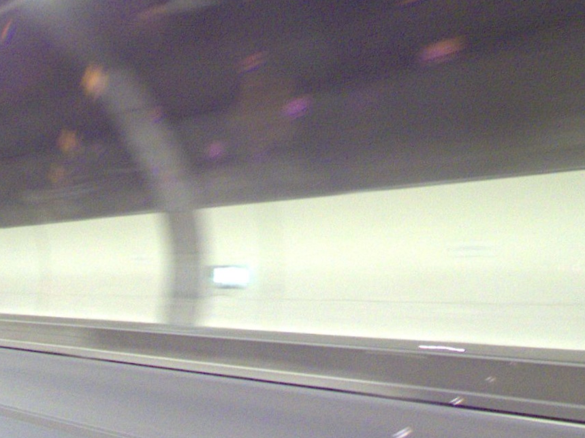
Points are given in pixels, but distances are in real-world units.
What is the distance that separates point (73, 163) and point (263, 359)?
12493mm

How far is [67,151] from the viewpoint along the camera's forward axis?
62.9 ft

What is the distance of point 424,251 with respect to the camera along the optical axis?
13.6 metres

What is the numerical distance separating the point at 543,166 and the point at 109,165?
1147cm

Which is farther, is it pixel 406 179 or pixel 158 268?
pixel 158 268

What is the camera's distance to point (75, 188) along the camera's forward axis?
20.1 m

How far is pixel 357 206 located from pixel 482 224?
8.94 feet

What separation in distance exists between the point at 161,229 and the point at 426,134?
8345 millimetres

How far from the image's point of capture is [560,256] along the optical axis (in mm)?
11996

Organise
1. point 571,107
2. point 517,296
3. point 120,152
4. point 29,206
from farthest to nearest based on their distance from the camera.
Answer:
point 29,206
point 120,152
point 517,296
point 571,107

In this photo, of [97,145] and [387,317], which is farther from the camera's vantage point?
[97,145]

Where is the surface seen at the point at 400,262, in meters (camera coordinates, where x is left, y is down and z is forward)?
(-2.19, 0.88, 13.91)

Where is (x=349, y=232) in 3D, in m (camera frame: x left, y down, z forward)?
(-1.22, 0.30, 14.68)

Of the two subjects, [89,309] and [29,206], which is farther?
[29,206]

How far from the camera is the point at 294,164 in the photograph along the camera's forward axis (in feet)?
49.5

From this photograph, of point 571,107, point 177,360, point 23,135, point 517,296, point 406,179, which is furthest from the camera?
point 23,135

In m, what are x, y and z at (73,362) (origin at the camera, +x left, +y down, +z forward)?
(3.50, 2.23, 10.56)

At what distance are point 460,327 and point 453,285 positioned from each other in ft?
2.69

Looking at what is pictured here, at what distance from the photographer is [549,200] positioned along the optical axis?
39.7 feet

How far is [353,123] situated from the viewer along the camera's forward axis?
1370 centimetres

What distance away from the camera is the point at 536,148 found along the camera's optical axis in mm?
11974

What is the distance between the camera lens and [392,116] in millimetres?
13322

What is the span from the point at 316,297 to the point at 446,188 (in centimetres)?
381
